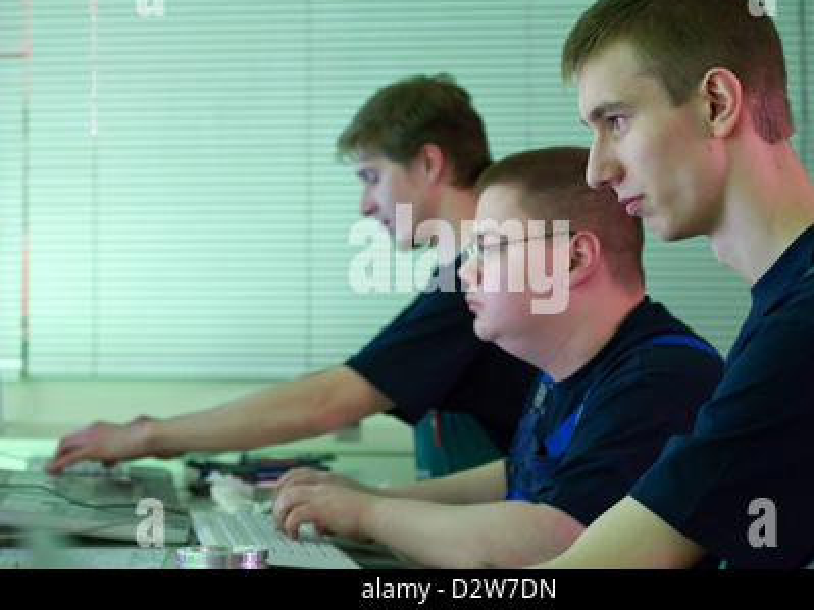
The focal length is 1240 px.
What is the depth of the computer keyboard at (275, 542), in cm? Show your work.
Endpoints: (190, 515), (360, 567)
Real size: about 24.0 cm
Size in pixels = sqrt((360 - 190)^2 + (567 - 515)^2) = 178 px
Depth = focal length * real size / size in pixels = 1240 * 24.0 / 178 = 167.2 cm
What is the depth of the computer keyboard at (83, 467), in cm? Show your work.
Endpoints: (26, 464), (128, 472)
Real size: about 18.9 cm
Size in pixels = sqrt((128 - 26)^2 + (472 - 464)^2) = 102 px
Depth = focal length * real size / size in pixels = 1240 * 18.9 / 102 = 229.8 cm
